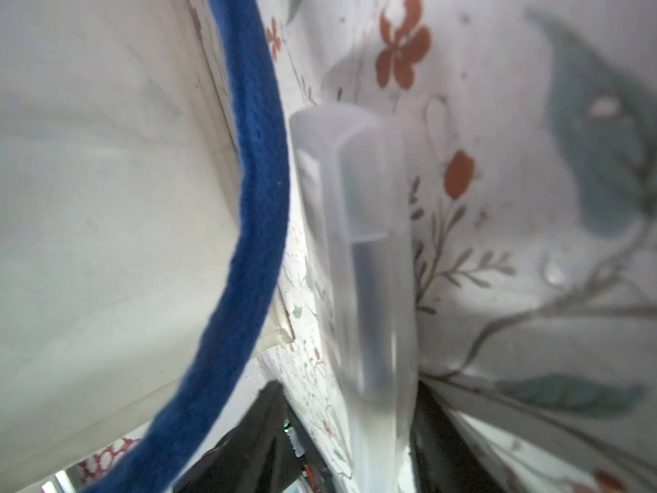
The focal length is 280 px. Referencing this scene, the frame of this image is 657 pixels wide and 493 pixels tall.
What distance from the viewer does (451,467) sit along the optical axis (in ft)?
0.225

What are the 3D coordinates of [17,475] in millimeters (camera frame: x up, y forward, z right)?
(-145, 203, -211)

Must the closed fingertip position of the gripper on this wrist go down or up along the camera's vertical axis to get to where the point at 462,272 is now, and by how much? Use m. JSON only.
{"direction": "up", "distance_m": 0.044}

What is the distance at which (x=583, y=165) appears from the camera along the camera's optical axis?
0.042 meters

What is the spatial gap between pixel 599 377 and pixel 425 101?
0.202 feet

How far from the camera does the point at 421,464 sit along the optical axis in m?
0.082

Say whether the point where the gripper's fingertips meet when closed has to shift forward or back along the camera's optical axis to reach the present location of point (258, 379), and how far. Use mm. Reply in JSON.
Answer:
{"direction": "forward", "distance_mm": 428}

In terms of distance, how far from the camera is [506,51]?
0.149 ft

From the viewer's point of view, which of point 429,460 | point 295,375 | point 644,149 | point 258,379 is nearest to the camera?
point 644,149

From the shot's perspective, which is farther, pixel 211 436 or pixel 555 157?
pixel 211 436

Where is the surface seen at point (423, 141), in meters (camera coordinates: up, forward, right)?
(0.023, 0.065, 0.023)

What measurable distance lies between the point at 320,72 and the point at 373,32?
0.092 ft

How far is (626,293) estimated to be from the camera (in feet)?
0.137

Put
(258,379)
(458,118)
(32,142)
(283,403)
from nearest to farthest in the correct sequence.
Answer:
(458,118), (283,403), (32,142), (258,379)

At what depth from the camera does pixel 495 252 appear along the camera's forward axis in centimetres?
5.8

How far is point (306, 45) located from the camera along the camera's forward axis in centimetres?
9.4

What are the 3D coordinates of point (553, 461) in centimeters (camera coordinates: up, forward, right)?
(-4.6, 6.1, 5.2)

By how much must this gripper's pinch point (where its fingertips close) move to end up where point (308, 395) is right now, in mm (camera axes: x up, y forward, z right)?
(-84, 174, -25)

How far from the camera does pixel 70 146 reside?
18.2 centimetres

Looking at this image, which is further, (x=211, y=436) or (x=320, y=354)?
(x=320, y=354)

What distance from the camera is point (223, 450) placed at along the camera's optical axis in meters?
0.069

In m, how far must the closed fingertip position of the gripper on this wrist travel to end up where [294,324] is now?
0.136

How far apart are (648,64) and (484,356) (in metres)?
0.061

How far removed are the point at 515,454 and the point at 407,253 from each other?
57 mm

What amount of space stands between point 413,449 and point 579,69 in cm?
9.9

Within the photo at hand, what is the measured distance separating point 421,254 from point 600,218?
0.130 feet

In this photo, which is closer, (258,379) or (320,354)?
(320,354)
